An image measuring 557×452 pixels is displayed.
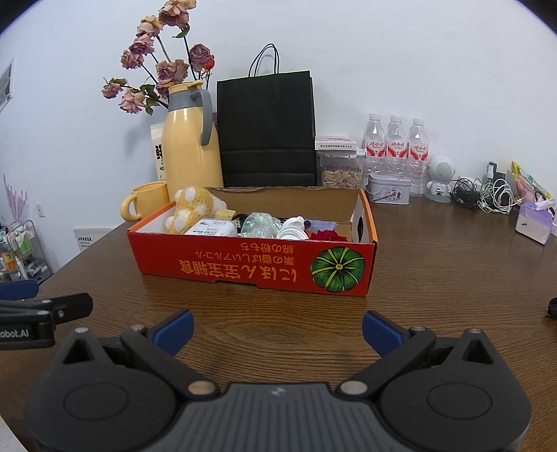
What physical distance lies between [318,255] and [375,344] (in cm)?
16.2

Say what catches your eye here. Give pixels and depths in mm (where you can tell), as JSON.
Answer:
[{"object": "white packet", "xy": [211, 228], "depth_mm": 347}, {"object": "small tin", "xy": [388, 188], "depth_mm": 580}, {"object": "red cardboard box", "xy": [251, 266], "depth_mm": 299}, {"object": "crinkled clear wrapper", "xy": [259, 224]}, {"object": "clear jar", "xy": [339, 170]}]

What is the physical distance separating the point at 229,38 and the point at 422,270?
79.5 cm

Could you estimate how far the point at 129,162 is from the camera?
83.4 cm

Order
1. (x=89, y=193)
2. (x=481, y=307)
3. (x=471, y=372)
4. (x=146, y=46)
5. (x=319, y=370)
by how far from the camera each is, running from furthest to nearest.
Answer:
(x=89, y=193), (x=146, y=46), (x=481, y=307), (x=319, y=370), (x=471, y=372)

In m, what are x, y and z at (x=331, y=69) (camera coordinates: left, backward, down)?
(-0.146, -0.581, -0.507)

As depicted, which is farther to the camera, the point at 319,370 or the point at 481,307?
the point at 481,307

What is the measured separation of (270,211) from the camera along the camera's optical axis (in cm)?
50.8

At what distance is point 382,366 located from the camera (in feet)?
0.213

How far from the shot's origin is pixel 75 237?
1089 millimetres

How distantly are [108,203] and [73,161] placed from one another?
1.020 feet

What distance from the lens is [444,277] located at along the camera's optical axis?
310 millimetres

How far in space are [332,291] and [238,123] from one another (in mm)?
522

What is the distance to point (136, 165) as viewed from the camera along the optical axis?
834mm

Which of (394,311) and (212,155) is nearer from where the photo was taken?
(394,311)

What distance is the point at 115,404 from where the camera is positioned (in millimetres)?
42

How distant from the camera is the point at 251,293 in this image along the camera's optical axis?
310 millimetres

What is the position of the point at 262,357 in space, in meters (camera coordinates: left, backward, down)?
(0.015, -0.222, 0.097)
